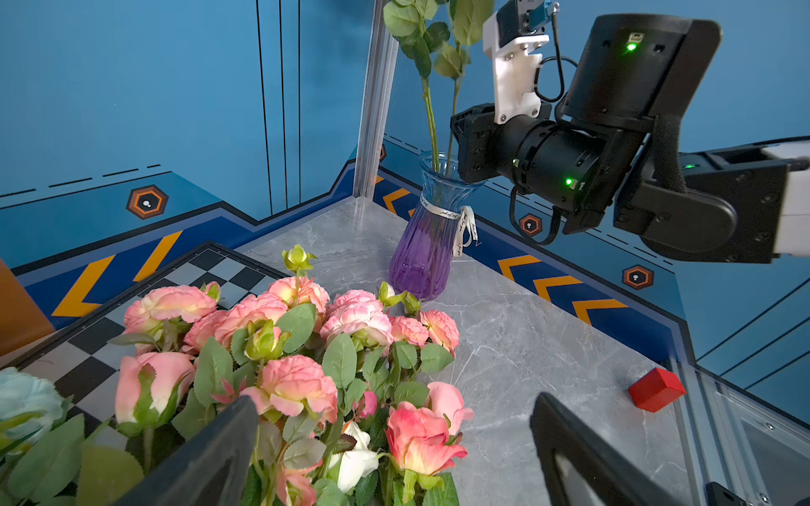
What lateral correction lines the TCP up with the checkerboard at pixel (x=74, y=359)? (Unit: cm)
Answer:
Left: 32.9 centimetres
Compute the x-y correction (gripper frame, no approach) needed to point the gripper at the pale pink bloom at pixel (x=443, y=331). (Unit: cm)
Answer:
Right: 6.4 centimetres / down: 18.3 centimetres
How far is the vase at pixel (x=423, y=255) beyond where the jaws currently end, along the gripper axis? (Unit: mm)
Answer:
Approx. 337 millimetres
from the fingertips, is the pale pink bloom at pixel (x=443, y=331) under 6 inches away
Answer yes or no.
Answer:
No
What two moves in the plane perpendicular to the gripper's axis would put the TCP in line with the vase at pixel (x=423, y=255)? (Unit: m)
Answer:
Right: 0.043 metres / down: 0.126 metres
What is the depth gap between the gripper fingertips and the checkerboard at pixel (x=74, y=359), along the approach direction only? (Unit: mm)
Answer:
Approx. 148 millimetres
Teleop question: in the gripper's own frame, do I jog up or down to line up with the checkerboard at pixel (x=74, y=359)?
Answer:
Down
